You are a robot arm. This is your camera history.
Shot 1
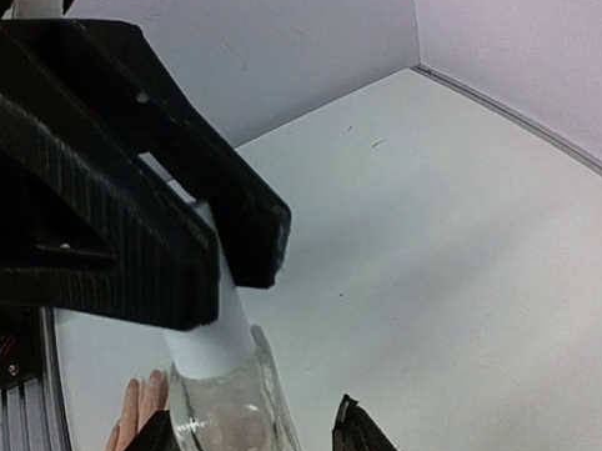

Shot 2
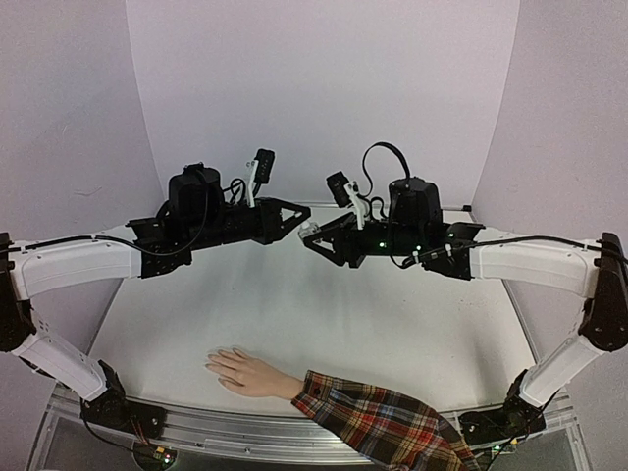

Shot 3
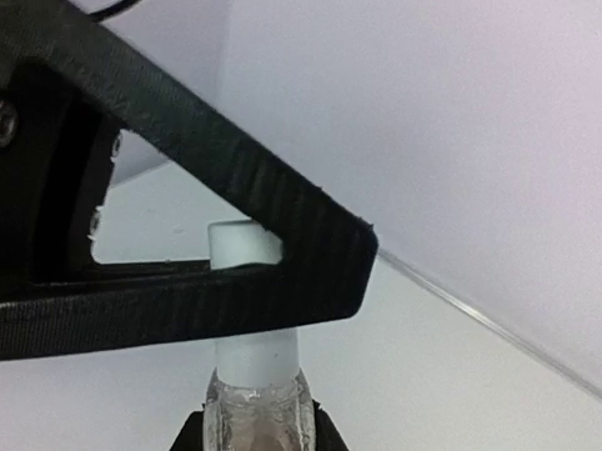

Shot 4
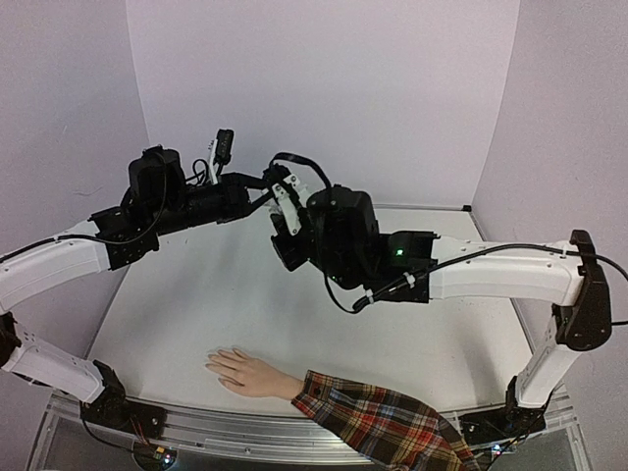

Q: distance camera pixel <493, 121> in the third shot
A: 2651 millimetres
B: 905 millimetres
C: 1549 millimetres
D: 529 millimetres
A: D: 529 millimetres
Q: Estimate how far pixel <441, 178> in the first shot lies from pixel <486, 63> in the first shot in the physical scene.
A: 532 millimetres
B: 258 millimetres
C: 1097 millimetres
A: B: 258 millimetres
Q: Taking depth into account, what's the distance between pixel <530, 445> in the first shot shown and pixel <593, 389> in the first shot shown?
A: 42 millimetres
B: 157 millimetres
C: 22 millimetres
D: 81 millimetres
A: D: 81 millimetres
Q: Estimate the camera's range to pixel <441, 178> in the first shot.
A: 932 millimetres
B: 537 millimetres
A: B: 537 millimetres
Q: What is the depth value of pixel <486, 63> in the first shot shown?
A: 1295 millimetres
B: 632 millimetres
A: B: 632 millimetres
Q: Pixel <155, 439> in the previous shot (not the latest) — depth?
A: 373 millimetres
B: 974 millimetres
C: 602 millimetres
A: A: 373 millimetres
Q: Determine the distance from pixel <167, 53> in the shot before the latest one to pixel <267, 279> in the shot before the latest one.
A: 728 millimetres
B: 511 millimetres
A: A: 728 millimetres
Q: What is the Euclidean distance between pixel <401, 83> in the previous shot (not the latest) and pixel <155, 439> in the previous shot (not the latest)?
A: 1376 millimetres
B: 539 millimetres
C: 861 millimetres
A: B: 539 millimetres
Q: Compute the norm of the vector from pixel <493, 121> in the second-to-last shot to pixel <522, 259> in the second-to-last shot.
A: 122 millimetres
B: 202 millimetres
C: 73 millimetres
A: B: 202 millimetres
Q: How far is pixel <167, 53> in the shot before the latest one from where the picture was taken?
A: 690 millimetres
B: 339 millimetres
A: A: 690 millimetres
